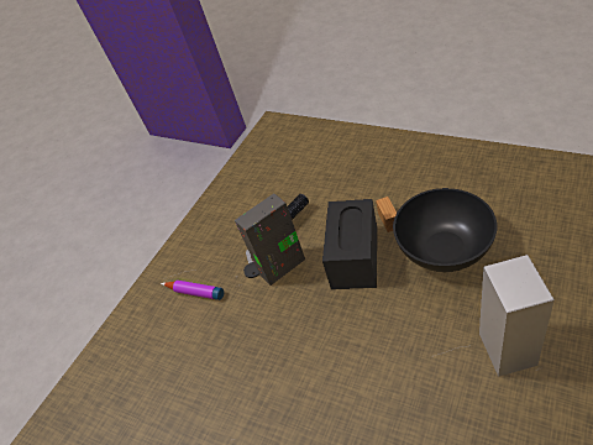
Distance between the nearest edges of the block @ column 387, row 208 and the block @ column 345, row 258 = 0.4 in
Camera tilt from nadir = 44 degrees
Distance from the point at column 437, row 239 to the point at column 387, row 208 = 3.2 in
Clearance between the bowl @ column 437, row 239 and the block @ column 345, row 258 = 1.0 in
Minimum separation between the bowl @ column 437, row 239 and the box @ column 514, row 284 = 2.7 in
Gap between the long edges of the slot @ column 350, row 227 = 1.2 in
